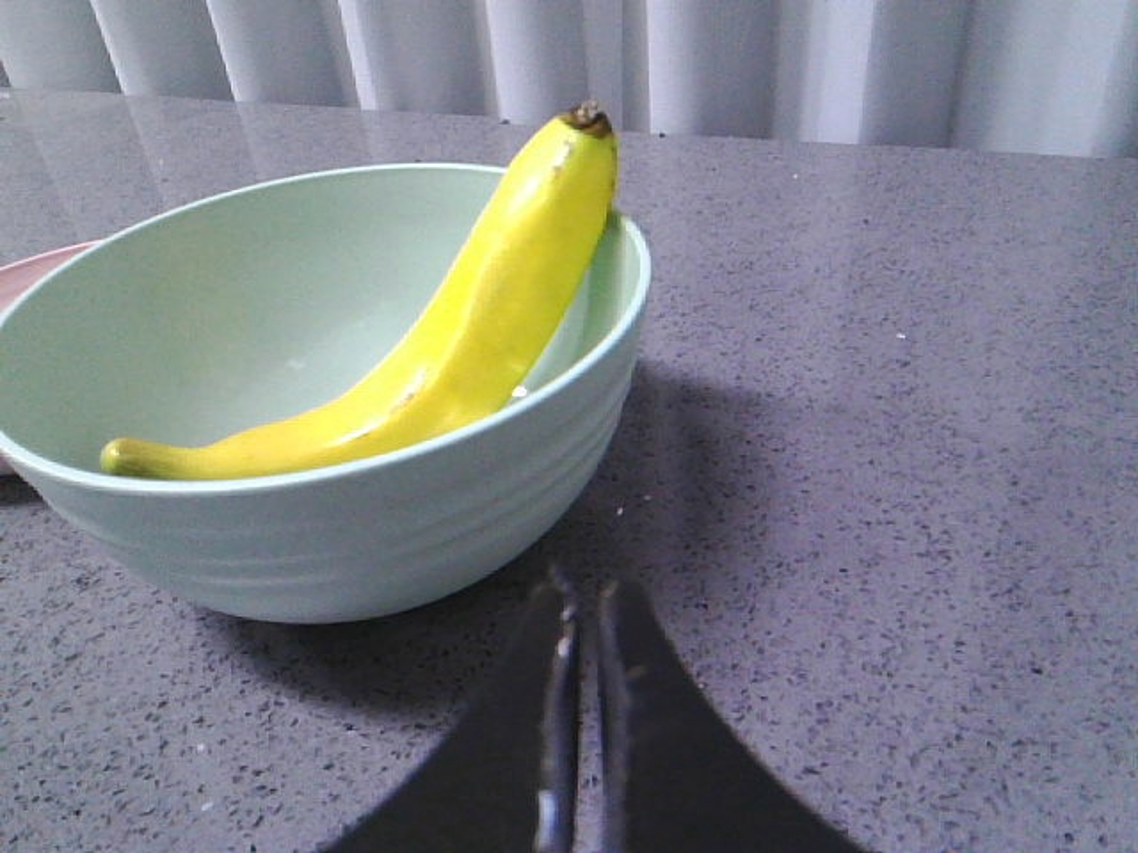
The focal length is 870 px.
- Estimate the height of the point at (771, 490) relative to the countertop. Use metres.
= 0.000
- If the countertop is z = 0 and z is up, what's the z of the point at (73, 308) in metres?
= 0.083
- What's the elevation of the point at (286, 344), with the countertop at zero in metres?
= 0.039
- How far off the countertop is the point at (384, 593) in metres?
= 0.044
